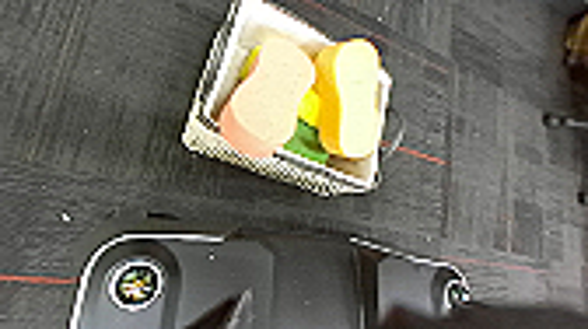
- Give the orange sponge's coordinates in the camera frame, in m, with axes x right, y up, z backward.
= [-0.051, 0.082, -0.490]
